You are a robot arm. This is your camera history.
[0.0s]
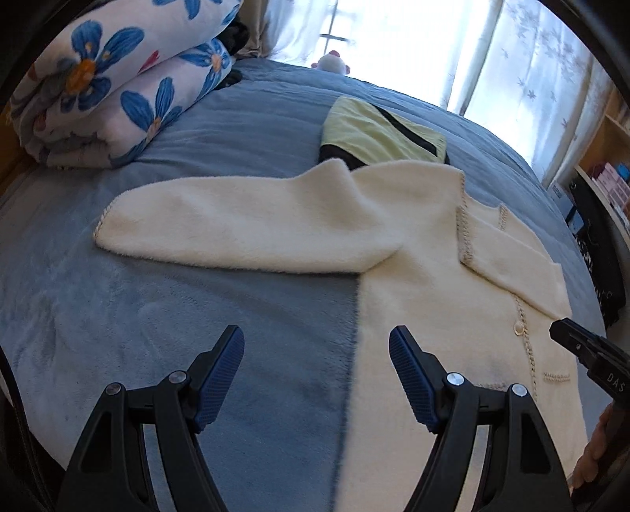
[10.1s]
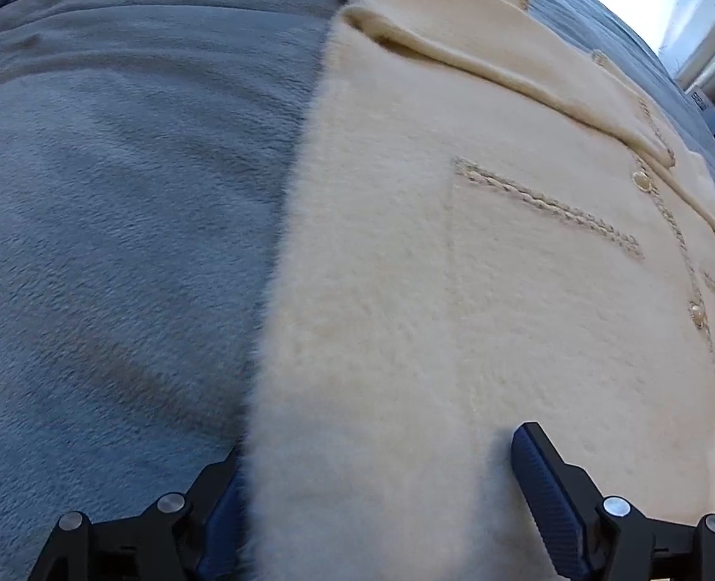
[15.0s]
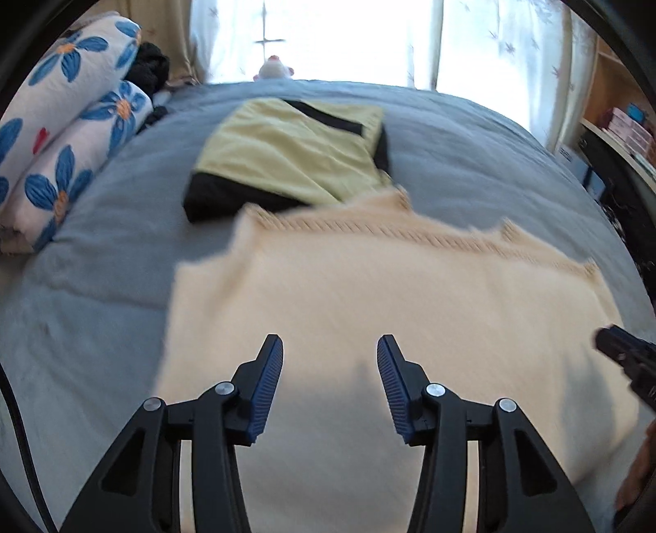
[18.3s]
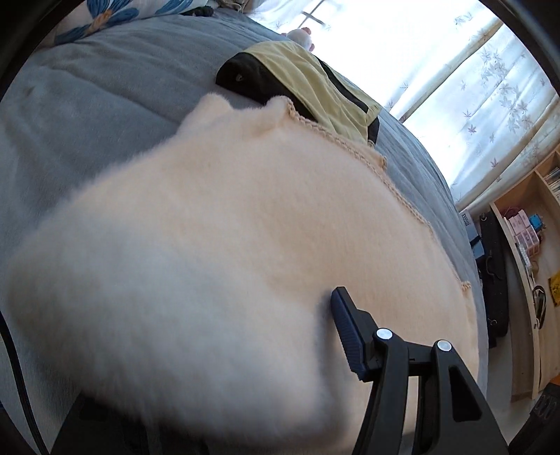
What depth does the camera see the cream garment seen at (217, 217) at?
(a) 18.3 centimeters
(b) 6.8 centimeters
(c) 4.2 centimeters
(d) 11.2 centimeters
(d)
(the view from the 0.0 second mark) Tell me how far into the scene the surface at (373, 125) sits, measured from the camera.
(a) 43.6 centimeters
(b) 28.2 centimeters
(a)
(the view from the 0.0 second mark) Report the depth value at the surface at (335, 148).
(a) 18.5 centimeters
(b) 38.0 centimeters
(b)
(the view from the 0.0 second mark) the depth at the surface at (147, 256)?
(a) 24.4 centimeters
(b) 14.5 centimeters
(a)
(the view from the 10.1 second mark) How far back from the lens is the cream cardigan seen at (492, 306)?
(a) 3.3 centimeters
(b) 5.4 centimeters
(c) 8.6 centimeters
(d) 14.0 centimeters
(d)
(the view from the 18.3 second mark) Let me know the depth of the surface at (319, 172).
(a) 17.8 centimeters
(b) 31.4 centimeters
(a)
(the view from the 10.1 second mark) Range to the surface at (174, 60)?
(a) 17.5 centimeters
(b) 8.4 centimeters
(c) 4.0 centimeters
(a)
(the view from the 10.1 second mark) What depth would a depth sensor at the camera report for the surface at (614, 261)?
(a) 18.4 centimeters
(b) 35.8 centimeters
(a)
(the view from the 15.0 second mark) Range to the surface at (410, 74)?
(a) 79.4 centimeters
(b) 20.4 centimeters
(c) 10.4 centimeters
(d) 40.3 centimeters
(a)
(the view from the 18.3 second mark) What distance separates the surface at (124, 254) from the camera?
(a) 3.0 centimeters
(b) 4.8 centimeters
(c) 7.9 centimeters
(c)
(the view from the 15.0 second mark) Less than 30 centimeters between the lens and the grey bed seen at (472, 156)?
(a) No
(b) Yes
(a)
